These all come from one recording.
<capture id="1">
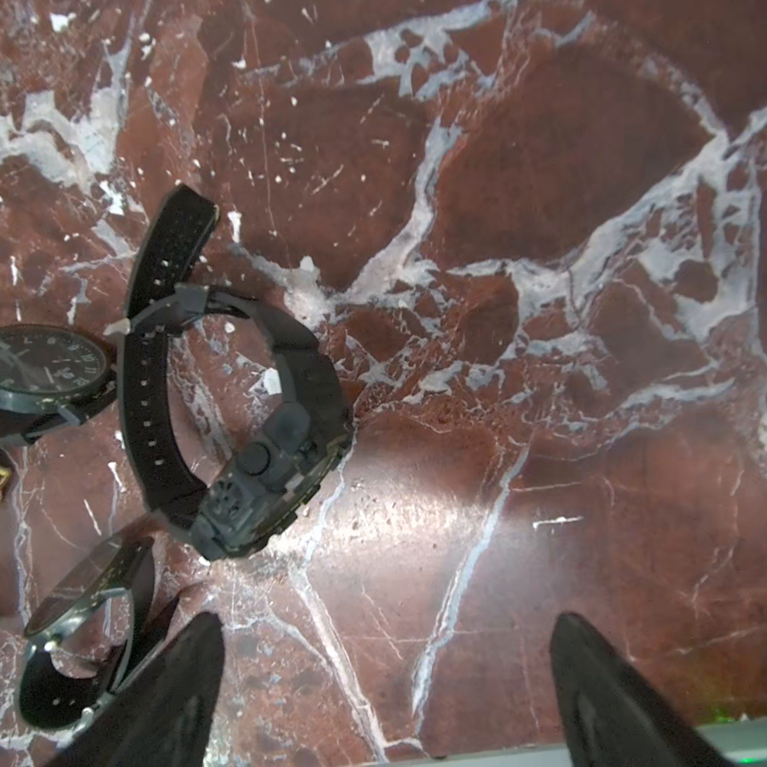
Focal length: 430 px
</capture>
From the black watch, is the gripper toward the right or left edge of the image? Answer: Right.
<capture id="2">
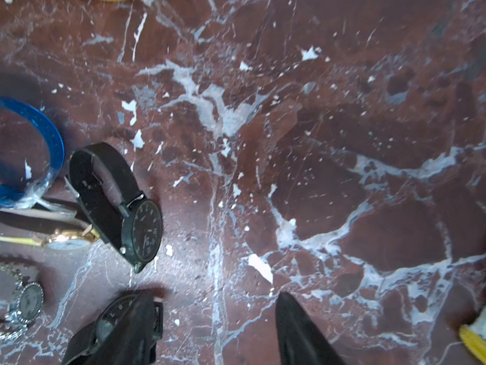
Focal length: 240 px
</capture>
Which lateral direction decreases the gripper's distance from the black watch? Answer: Left.
